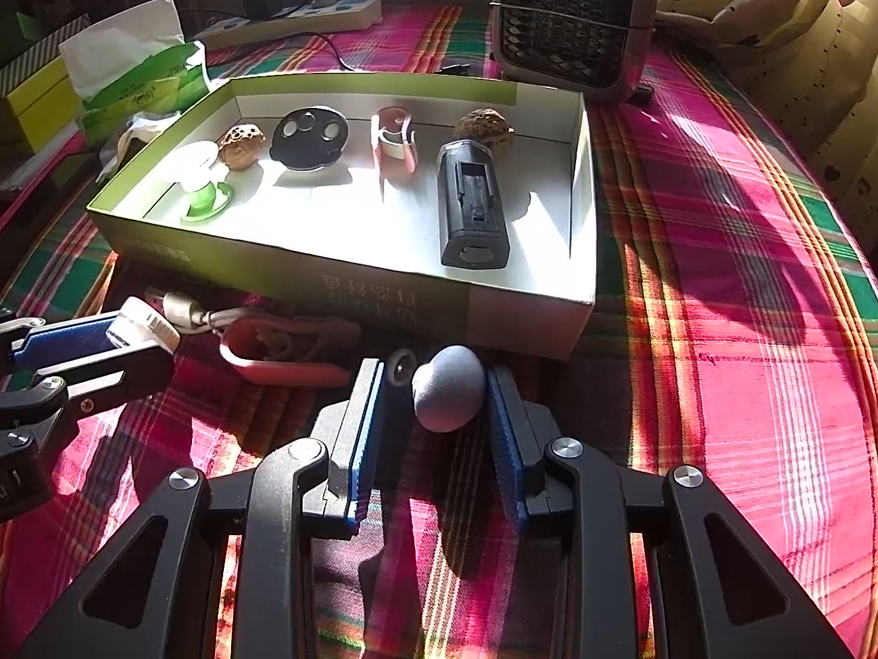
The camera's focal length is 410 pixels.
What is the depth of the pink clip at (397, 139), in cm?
21.4
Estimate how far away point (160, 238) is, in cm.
15.1
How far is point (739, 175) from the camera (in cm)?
21.3
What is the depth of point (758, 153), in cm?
23.5
